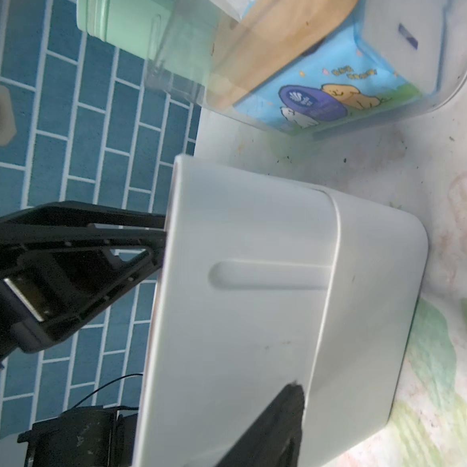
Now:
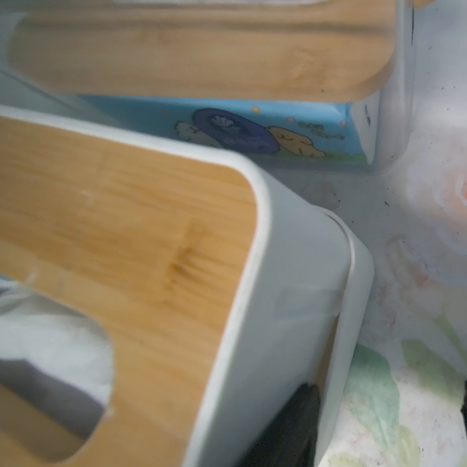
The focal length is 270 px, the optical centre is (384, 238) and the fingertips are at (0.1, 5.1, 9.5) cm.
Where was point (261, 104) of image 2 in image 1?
[301, 66]
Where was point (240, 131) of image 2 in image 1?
[311, 100]
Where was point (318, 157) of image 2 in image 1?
[377, 105]
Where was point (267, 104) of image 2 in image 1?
[300, 63]
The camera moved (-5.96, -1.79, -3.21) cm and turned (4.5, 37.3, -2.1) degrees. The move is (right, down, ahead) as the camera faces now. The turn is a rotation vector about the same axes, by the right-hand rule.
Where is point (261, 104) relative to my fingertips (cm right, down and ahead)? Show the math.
Match in image 1: (301, 66)
Lens distortion: small
With the camera's turn undone = (301, 66) rotated by (-4.5, -37.3, 2.1) degrees = (39, -4)
Shift in x = 39 - 261 = -222 px
Pixels from centre = 39 - 384 = -345 px
Depth = (focal length * move right - pixels from centre * move ahead) / shift = (270 * (-5.96) - (-345) * (-3.21)) / (-222) = (-1609.2 - 1107.45) / (-222) = -2716.65 / (-222) = 12.2 cm
Right of the camera ≈ -5.6 cm
Down from the camera ≈ -5.7 cm
From the fingertips = (right, down, depth) - fingertips = (-5.6, -5.7, 12.2) - (0.1, 5.1, 9.5) = (-5.7, -10.8, 2.7) cm
Between the fingers? no
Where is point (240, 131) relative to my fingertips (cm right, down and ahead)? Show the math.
Match in image 1: (311, 100)
Lens distortion: small
With the camera's turn undone = (311, 100) rotated by (-4.5, -37.3, 2.1) degrees = (56, 52)
Shift in x = 56 - 240 = -184 px
Pixels from centre = 56 - 384 = -328 px
Depth = (focal length * move right - pixels from centre * move ahead) / shift = (270 * (-5.96) - (-328) * (-3.21)) / (-184) = (-1609.2 - 1052.88) / (-184) = -2662.08 / (-184) = 14.5 cm
Right of the camera ≈ -7.8 cm
Down from the camera ≈ -5.4 cm
From the fingertips = (right, down, depth) - fingertips = (-7.8, -5.4, 14.5) - (0.1, 5.1, 9.5) = (-7.9, -10.5, 5.0) cm
Between the fingers? no
